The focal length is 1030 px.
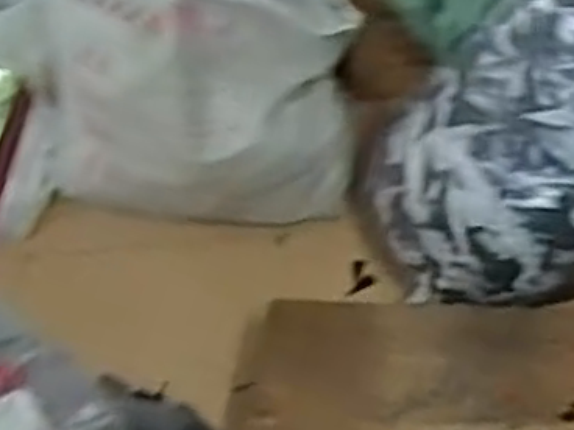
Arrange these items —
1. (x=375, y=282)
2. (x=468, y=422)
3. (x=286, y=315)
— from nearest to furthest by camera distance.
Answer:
(x=468, y=422), (x=286, y=315), (x=375, y=282)

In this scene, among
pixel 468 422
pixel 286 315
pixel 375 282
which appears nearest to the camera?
pixel 468 422

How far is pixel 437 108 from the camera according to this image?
5.729 ft

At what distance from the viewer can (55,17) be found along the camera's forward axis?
1765 millimetres

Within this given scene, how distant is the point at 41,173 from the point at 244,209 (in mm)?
362

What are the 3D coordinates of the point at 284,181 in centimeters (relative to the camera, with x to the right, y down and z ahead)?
(-0.4, -6.3, 193.9)

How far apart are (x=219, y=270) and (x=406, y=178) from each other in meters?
0.370

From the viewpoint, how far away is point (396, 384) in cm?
157.6

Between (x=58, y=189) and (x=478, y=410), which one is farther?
(x=58, y=189)

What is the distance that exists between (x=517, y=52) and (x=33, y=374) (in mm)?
904

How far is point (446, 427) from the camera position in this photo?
1.508m

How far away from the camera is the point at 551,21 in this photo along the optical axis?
155.7cm

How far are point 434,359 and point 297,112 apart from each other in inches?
22.38

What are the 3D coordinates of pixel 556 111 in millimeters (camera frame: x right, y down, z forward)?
(416, -159, 1564)

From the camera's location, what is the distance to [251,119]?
6.210 feet

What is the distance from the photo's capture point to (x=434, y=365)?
1.614m

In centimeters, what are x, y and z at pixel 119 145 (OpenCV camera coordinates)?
(-28.5, -12.0, 179.3)

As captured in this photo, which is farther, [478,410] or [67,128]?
[67,128]

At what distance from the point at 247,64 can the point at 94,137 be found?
0.297m

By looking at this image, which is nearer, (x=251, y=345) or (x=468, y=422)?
(x=468, y=422)

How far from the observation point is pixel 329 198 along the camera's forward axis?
2.012 meters

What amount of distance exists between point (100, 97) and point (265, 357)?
0.529m

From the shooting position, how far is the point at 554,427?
1.502 m
